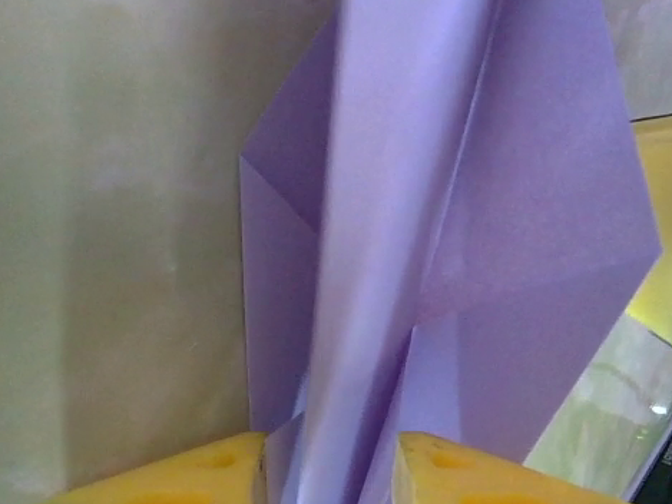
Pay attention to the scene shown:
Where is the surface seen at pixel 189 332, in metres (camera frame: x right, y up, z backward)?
(-0.021, -0.012, -0.080)

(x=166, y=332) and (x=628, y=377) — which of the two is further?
(x=628, y=377)

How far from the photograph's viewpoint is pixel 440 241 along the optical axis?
0.106 metres

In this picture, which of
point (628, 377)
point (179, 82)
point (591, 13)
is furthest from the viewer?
point (628, 377)

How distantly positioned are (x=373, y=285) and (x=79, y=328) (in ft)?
0.155

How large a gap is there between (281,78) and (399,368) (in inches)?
2.27

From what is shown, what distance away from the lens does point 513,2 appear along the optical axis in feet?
0.326

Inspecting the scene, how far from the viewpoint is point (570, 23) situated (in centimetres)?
9.5

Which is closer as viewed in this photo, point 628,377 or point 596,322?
point 596,322

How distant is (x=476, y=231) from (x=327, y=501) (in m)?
0.056

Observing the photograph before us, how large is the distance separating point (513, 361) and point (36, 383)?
0.077m

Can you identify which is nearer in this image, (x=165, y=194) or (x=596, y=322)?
(x=165, y=194)

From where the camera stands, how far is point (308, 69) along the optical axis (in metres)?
0.084

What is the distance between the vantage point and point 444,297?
106mm

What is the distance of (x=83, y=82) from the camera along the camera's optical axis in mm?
62

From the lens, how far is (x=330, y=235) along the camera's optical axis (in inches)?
3.55

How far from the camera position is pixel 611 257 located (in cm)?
9.4

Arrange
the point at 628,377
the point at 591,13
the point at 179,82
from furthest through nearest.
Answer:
the point at 628,377, the point at 591,13, the point at 179,82

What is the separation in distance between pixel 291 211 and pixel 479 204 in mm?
37

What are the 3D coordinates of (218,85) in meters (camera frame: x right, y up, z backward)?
(-0.016, 0.022, -0.075)

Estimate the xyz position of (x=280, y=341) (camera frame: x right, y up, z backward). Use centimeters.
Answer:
(-0.9, -1.4, -9.1)

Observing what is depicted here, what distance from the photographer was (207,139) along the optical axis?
0.247 feet
